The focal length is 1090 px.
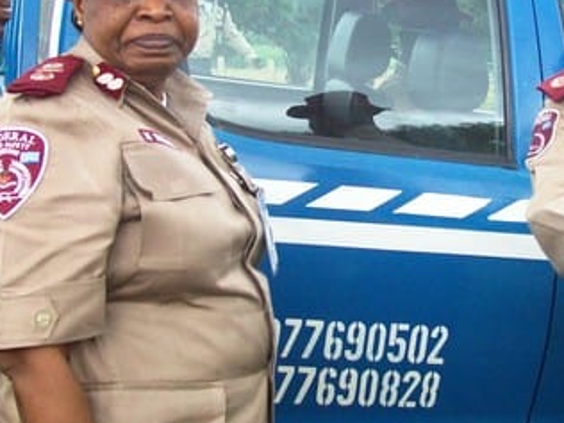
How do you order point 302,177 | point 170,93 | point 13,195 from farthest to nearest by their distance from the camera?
1. point 302,177
2. point 170,93
3. point 13,195

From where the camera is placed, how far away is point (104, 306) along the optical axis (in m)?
1.50

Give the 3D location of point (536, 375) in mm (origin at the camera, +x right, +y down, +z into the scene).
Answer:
(591, 382, 2508)

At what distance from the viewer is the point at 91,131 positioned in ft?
5.03

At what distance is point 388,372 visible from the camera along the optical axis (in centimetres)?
240

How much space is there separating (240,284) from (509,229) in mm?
986

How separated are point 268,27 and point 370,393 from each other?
0.86 metres

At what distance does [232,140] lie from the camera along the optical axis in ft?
7.85

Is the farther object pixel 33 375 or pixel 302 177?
pixel 302 177

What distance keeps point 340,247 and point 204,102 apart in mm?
664

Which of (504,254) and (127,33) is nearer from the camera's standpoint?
(127,33)

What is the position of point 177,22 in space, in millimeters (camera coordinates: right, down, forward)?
(-158, -287, 1658)

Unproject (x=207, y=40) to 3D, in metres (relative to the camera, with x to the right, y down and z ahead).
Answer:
(-0.17, -0.39, 2.46)

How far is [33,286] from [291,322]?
96 cm

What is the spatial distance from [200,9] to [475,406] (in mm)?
1097

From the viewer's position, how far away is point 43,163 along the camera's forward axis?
148 cm

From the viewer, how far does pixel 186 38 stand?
1.68 m

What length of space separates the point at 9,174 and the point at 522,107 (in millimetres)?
1421

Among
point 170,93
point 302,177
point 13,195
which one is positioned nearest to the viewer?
point 13,195

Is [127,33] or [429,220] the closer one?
[127,33]

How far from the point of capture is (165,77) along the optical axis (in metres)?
1.70

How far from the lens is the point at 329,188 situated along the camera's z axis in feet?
7.73

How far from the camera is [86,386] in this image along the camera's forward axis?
1537mm
